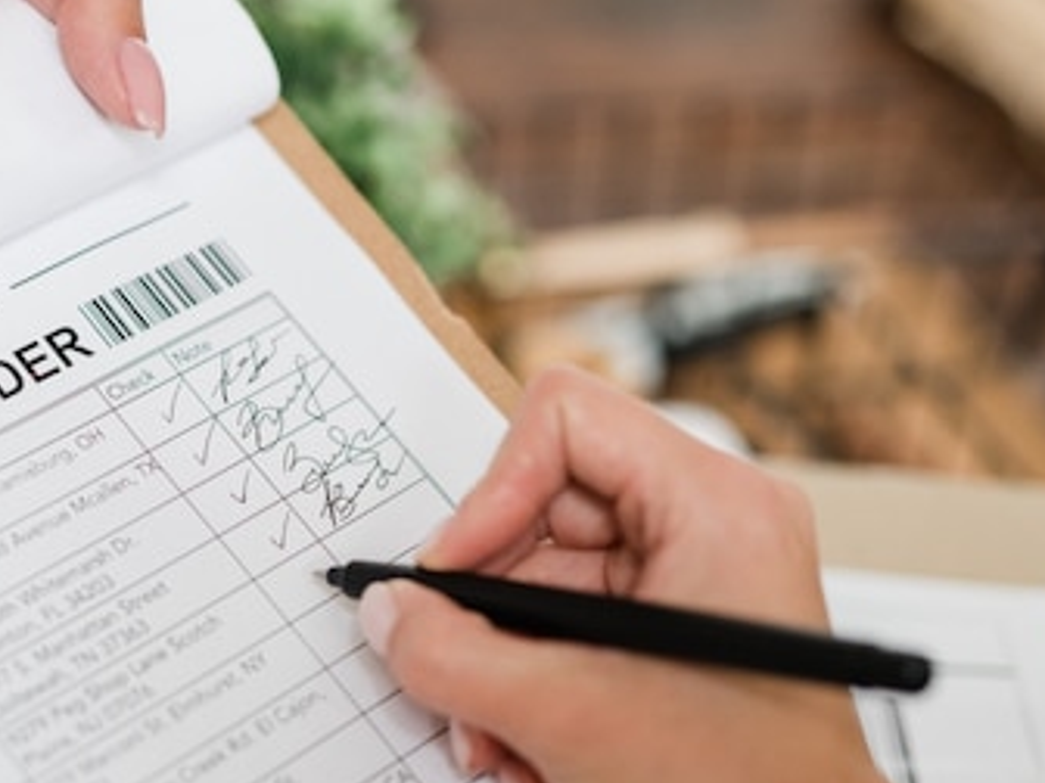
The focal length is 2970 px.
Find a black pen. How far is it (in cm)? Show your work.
Pixel: (654, 626)
Edges: (331, 570), (928, 675)
Span in pixels = √((928 - 331)² + (675 - 570)²) = 606 px
Actual span ≈ 12.0 cm
Depth = focal length · actual span / span in pixels = 2970 · 12.0 / 606 = 58.8 cm
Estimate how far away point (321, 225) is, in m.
0.69
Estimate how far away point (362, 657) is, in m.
0.64
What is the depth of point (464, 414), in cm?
67.8
